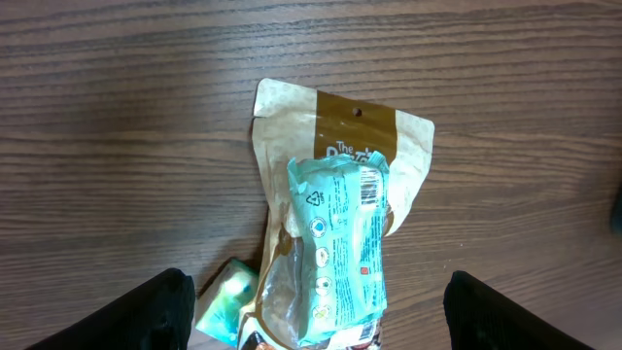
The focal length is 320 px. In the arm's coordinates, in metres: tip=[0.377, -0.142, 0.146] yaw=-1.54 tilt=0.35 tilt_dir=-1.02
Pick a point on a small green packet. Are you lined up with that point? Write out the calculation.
Small green packet: at (337, 185)
Going straight down, the gripper lands at: (248, 165)
Offset right in the picture ~ 0.050 m
Offset up in the picture ~ -0.004 m
Picture right, in the arm's axes = (cos(yaw), sin(yaw)) = (cos(-1.54), sin(-1.54)) = (0.031, -1.000)
Picture up, in the arm's axes = (-sin(yaw), cos(yaw)) = (1.000, 0.031)
Move = offset right * picture right + offset up * picture up = 0.050 * (0.031, -1.000) + (-0.004) * (1.000, 0.031) = (-0.002, -0.050) m
New position = tip + move = (0.377, -0.142) + (-0.002, -0.050) = (0.375, -0.192) m
Distance to move = sqrt((-0.002)**2 + (-0.050)**2) = 0.050 m
Lined up (within 0.02 m)? 0.050 >= 0.02, so no
